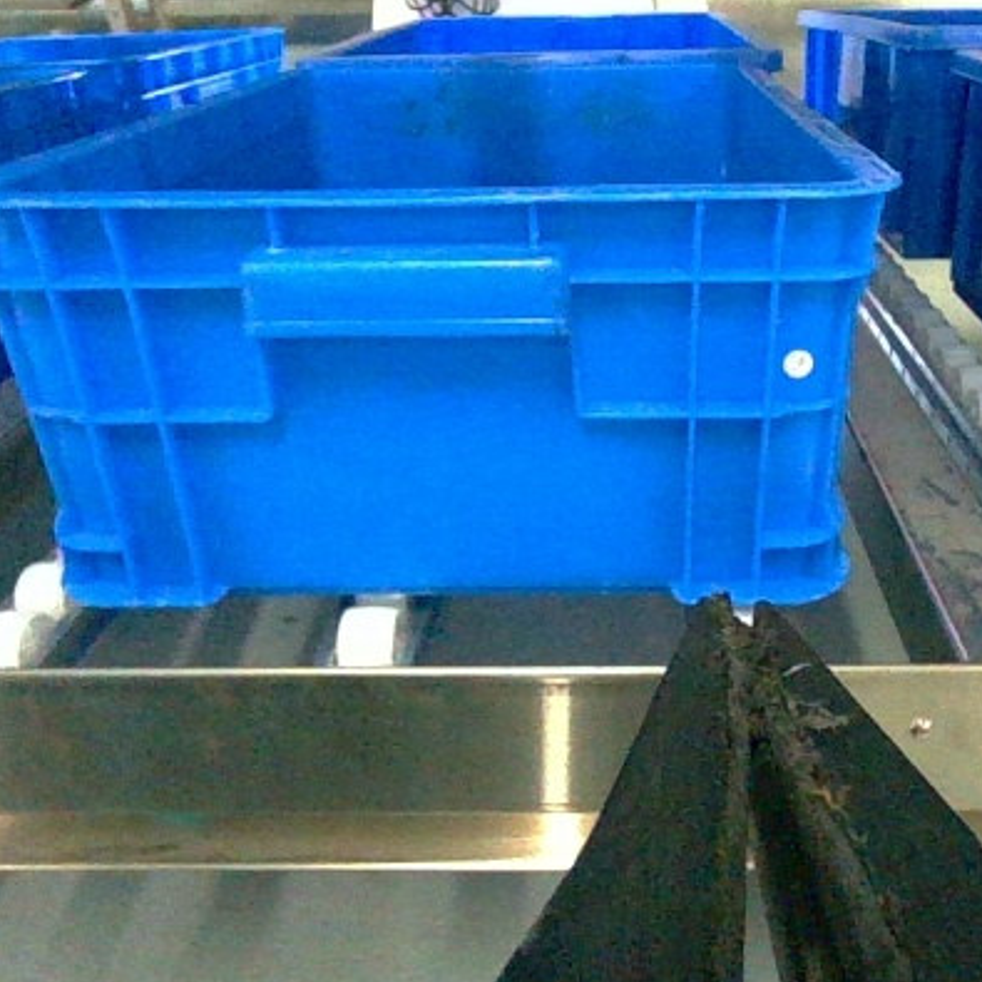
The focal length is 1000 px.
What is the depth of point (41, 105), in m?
0.664
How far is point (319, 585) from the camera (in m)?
0.389
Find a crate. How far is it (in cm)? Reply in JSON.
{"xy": [411, 324], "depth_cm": 31.2}
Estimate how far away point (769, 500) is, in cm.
36.6
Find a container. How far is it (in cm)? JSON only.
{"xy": [881, 80], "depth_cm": 81.8}
